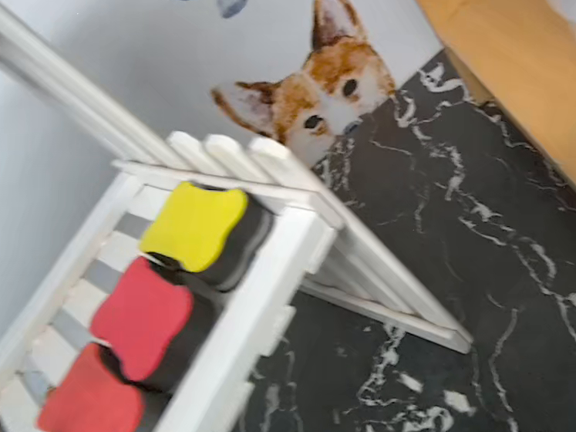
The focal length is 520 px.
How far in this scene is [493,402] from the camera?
26.0 centimetres

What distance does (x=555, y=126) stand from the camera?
0.756ft

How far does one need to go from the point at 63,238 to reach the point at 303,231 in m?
0.390

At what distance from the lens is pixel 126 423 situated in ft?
0.676

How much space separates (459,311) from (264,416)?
159 millimetres

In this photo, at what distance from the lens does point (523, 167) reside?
1.067 feet

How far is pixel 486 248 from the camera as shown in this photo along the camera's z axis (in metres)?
0.314

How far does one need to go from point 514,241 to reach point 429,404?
10.6 cm

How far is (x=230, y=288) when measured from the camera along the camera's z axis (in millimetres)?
233

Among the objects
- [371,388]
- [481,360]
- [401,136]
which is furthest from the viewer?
[401,136]

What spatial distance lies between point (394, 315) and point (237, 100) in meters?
0.261

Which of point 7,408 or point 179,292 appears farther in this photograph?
point 7,408

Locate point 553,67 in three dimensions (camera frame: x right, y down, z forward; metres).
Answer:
(0.140, -0.074, 0.251)

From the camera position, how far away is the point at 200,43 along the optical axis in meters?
0.467

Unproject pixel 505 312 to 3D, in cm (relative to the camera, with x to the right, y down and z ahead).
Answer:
(12.7, 5.3, 28.2)

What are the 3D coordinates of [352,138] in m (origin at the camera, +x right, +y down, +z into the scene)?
(0.063, -0.066, 0.483)

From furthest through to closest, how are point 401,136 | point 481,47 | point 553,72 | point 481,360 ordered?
point 401,136 → point 481,47 → point 481,360 → point 553,72

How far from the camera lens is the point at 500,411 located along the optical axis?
0.254 metres

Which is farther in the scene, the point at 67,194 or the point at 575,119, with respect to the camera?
the point at 67,194

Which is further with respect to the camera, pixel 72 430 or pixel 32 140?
pixel 32 140

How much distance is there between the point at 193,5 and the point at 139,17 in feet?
0.136

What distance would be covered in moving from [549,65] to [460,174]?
0.393ft

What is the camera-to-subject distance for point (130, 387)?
0.708 feet
